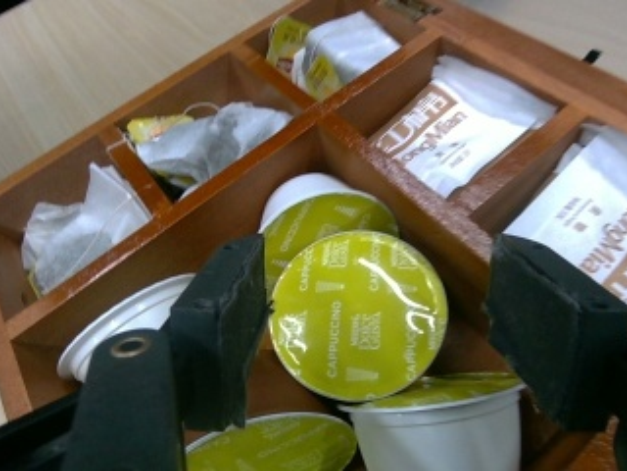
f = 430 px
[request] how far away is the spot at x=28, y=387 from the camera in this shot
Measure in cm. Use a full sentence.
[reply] The depth at the spot at x=28, y=387 is 12.4 cm.
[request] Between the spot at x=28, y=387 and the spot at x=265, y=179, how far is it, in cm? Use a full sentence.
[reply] The distance separating the spot at x=265, y=179 and the spot at x=28, y=387 is roughly 9.3 cm.
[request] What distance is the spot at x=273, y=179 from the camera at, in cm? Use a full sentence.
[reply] Along the camera's viewing axis, the spot at x=273, y=179 is 15.4 cm out.
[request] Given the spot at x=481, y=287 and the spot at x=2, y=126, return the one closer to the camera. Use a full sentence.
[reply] In the comparison between the spot at x=481, y=287 and the spot at x=2, y=126, the closer to the camera is the spot at x=481, y=287.
